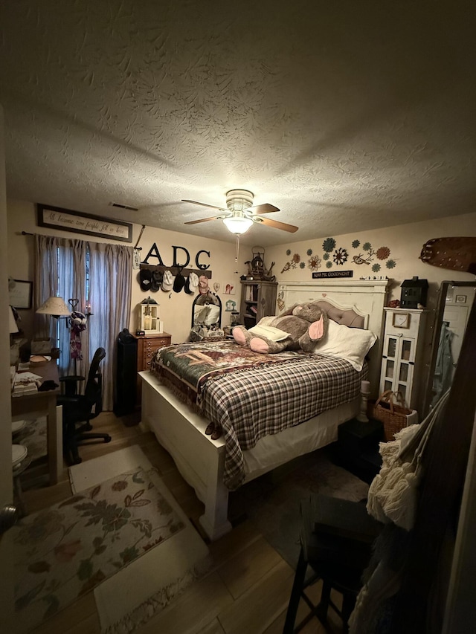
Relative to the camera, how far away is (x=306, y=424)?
7.13 ft

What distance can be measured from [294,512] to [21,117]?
308 centimetres

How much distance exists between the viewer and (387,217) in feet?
8.33

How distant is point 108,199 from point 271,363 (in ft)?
7.69

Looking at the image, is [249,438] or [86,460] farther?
[86,460]

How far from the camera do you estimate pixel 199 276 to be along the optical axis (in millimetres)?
3969

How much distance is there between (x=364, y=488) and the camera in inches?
83.0

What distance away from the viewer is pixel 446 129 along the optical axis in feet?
3.87

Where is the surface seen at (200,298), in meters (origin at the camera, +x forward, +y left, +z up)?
(4.03, 0.64, 0.32)

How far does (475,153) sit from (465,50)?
2.66 ft

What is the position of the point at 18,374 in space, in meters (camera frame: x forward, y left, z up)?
(2.09, 1.94, -0.51)

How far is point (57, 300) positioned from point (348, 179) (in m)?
3.06

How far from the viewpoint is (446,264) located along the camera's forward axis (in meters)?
2.43

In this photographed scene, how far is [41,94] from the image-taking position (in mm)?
1088

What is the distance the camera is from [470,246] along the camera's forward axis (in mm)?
2297

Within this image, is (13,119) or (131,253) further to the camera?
(131,253)

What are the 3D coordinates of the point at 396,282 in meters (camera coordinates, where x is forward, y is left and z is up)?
(2.82, -1.90, 0.41)

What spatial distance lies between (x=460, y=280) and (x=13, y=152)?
3.90m

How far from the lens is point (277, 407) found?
189cm

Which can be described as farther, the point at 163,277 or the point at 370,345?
the point at 163,277

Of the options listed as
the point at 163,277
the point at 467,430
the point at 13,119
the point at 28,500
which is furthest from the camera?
the point at 163,277

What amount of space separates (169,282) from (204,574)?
3.18 metres

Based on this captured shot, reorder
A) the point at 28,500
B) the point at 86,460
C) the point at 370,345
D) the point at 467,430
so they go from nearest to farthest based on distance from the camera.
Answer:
the point at 467,430, the point at 28,500, the point at 86,460, the point at 370,345
